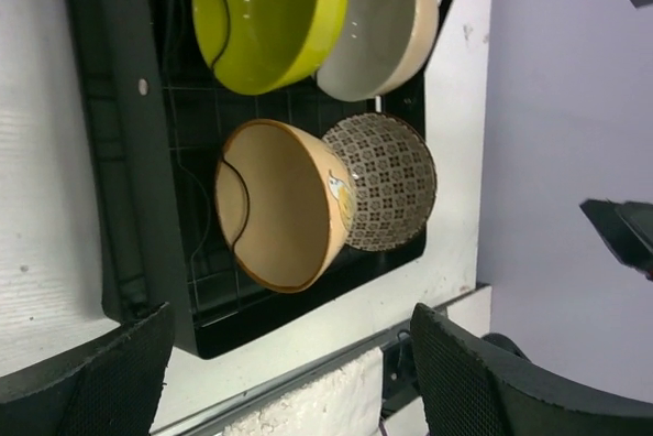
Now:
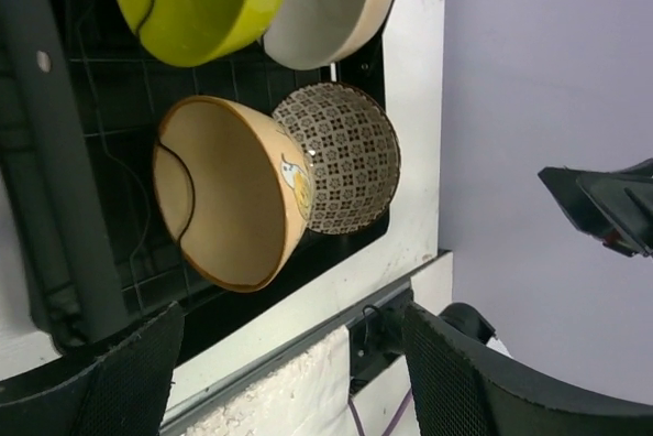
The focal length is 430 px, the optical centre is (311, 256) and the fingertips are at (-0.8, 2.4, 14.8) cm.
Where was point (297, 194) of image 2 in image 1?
[341, 205]
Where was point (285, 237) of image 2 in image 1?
[328, 242]
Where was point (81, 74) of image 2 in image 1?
[168, 99]
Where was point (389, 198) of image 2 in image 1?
[425, 218]
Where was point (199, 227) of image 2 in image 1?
[251, 235]
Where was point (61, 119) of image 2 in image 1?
[151, 133]
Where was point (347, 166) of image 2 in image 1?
[388, 190]
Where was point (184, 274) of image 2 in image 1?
[235, 277]
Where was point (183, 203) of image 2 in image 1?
[238, 213]
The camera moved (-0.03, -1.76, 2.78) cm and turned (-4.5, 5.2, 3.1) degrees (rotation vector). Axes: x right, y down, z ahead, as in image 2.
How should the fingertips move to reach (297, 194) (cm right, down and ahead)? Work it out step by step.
Match in image 1: (341, 205)
Lens distortion: small
With the camera's turn undone = (341, 205) rotated by (4.5, -5.2, -3.1) degrees = (298, 170)
Shift in y = 170 - 194 = -24 px
Pixels from centre = 170 - 256 = -86 px
Depth = (focal length × move down - pixels from centre × move ahead) / shift = (430 × (-1.76) - (-86) × 2.78) / (-24) = (-756.8 - (-239.08)) / (-24) = -517.72 / (-24) = 21.6 cm
Right of the camera = (x - centre x) × depth / focal length = (297 - 311) × 21.6 / 430 = -0.7 cm
Down from the camera = (y - centre y) × depth / focal length = (194 - 256) × 21.6 / 430 = -3.1 cm
From the fingertips = (right, down, depth) - fingertips = (-0.7, -3.1, 21.6) - (-0.8, 2.4, 14.8) = (0.1, -5.5, 6.8) cm
Would the fingertips close on that exact spot? no
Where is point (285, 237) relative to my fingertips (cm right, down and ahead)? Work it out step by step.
Match in image 1: (328, 242)
Lens distortion: small
With the camera's turn undone = (328, 242) rotated by (4.5, -5.2, -3.1) degrees = (287, 208)
Shift in y = 208 - 237 = -29 px
Pixels from centre = 208 - 256 = -48 px
Depth = (focal length × move down - pixels from centre × move ahead) / shift = (430 × (-1.76) - (-48) × 2.78) / (-29) = (-756.8 - (-133.44)) / (-29) = -623.36 / (-29) = 21.5 cm
Right of the camera = (x - centre x) × depth / focal length = (285 - 311) × 21.5 / 430 = -1.3 cm
Down from the camera = (y - centre y) × depth / focal length = (237 - 256) × 21.5 / 430 = -0.9 cm
From the fingertips = (right, down, depth) - fingertips = (-1.3, -0.9, 21.5) - (-0.8, 2.4, 14.8) = (-0.5, -3.3, 6.7) cm
Would the fingertips close on that exact spot? no
